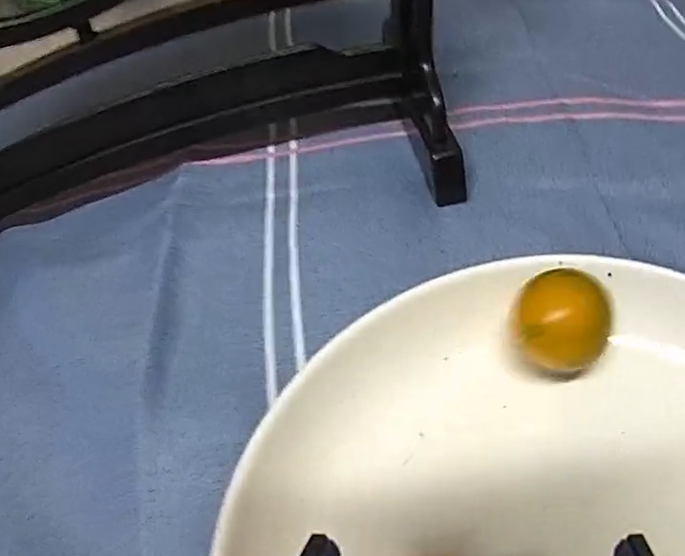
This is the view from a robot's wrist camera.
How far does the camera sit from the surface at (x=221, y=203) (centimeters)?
32.6cm

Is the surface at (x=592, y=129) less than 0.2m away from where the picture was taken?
No

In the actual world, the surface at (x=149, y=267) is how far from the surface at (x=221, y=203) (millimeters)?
55mm

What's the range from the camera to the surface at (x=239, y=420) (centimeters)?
23.4cm

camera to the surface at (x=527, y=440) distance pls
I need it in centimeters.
20.2cm

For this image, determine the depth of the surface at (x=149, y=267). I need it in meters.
0.300m

